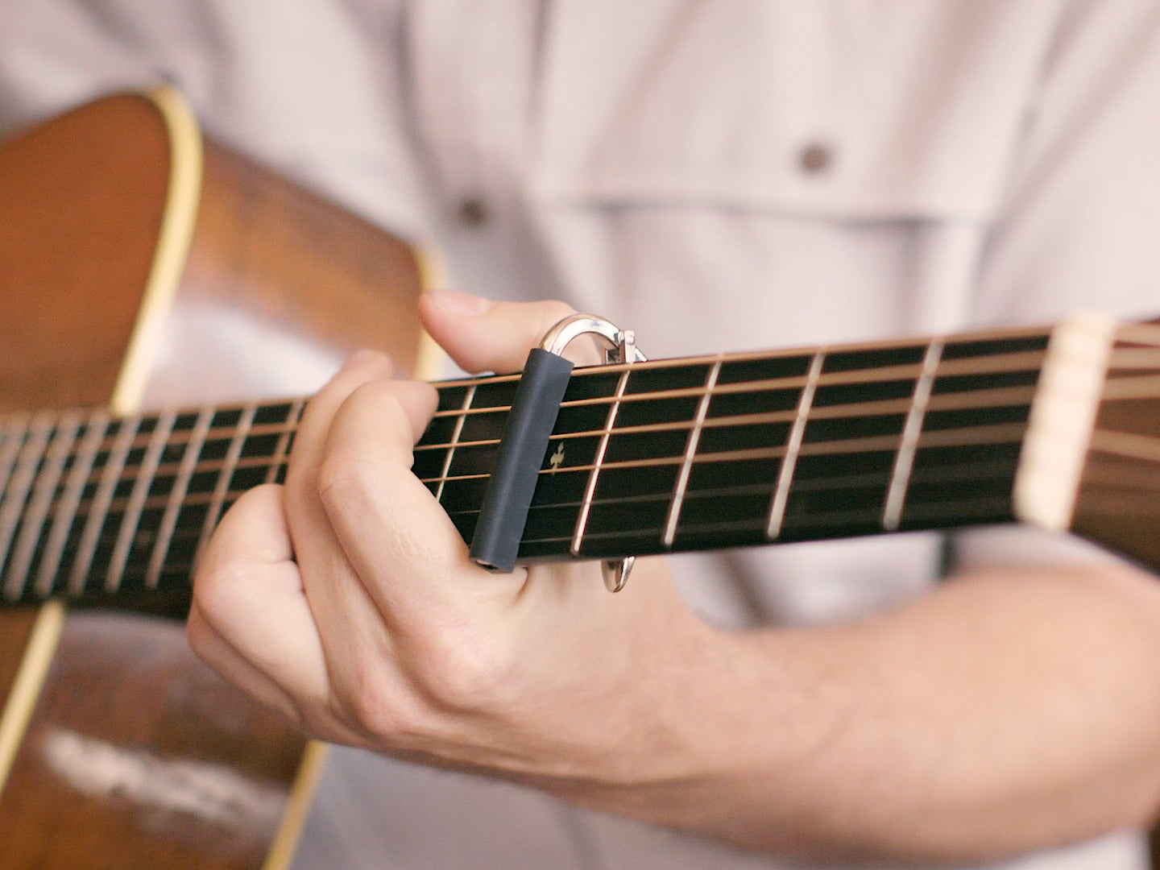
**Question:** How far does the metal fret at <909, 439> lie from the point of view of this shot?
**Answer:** 34.8 centimetres

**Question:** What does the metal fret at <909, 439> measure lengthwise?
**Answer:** 4.4 centimetres

